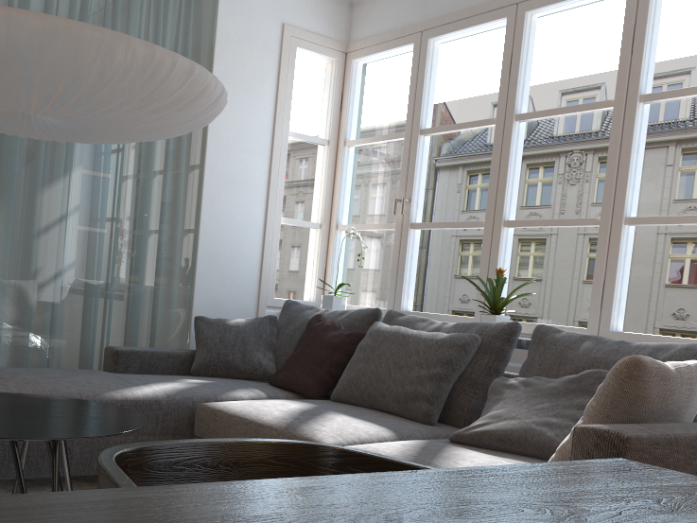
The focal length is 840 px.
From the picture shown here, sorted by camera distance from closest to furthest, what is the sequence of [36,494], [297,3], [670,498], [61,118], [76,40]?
[36,494] < [670,498] < [76,40] < [61,118] < [297,3]

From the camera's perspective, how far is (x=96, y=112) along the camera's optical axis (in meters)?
2.86

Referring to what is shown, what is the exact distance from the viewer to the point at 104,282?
4.52m

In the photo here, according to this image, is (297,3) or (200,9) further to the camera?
(297,3)

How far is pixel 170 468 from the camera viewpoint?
1.17 m

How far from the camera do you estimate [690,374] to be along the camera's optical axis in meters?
2.35

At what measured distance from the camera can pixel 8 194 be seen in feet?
13.8

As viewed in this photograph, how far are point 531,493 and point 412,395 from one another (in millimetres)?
2394

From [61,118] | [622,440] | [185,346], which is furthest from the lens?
[185,346]

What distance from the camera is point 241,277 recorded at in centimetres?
506

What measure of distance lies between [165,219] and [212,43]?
105 cm

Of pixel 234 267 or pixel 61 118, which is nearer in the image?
pixel 61 118

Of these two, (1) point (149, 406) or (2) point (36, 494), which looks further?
(1) point (149, 406)

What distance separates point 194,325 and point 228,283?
50cm

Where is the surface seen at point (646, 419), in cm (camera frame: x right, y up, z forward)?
(81, -43, 228)

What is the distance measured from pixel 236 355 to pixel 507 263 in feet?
113

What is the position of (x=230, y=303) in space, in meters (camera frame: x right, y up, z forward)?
(-0.71, -0.25, 5.02)

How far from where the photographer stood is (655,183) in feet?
199

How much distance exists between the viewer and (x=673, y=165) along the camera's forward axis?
59883 mm

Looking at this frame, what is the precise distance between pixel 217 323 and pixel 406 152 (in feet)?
4.88

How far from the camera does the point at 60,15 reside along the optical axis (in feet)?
14.3

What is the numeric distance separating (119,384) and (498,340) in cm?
166

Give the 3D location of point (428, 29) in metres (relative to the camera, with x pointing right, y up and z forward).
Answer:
(0.45, 1.29, 4.94)
